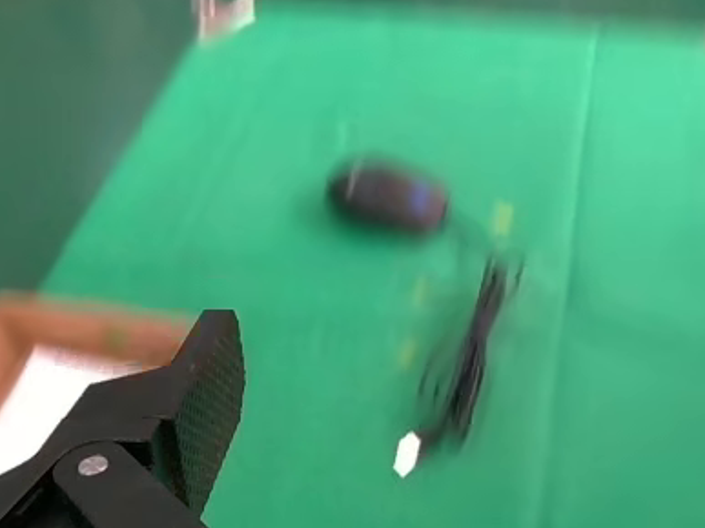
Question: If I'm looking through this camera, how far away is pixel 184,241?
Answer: 67.2 centimeters.

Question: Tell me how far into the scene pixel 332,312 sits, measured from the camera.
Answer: 60.6 centimeters.

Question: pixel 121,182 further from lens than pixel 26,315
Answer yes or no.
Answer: Yes.

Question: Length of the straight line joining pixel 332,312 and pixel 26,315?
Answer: 22.0 centimeters.

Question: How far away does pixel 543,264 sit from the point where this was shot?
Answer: 60.0 centimeters.

